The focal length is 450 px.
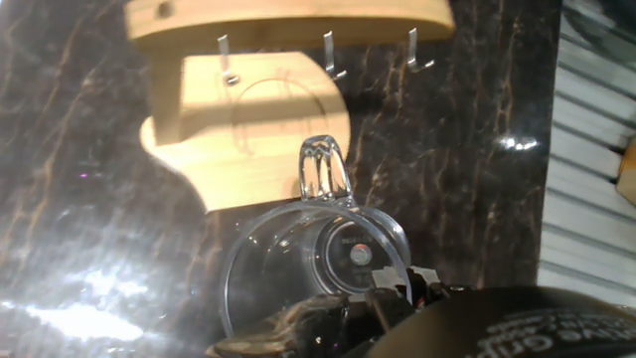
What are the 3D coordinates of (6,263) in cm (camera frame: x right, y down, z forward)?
(-25.7, 6.5, 36.4)

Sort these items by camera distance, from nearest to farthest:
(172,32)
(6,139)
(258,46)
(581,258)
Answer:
(172,32), (258,46), (6,139), (581,258)

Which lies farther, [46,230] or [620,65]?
[620,65]

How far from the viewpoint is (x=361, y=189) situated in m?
0.475

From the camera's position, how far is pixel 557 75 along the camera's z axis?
600 mm

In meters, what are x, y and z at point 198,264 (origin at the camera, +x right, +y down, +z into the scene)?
(-0.115, 0.074, 0.409)

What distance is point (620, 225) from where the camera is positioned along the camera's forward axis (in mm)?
579

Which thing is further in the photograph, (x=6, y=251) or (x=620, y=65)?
(x=620, y=65)

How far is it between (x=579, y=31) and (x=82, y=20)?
62.3cm

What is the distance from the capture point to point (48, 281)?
370 mm

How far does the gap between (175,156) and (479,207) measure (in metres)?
0.334

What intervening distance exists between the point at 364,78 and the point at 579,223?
1.059 feet

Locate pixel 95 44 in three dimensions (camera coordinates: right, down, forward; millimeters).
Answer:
(-213, -128, 421)

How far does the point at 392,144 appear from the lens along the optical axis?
497 millimetres

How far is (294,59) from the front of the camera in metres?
0.469

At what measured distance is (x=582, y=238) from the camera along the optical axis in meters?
0.555

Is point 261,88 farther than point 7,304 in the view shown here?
Yes

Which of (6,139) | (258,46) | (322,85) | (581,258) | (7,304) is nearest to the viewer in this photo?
(258,46)

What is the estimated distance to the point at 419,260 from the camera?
479 millimetres

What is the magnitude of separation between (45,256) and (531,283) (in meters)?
0.491

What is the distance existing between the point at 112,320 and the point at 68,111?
187 mm

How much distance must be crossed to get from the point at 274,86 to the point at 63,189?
21.4 cm

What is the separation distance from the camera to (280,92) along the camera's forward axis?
45.9cm
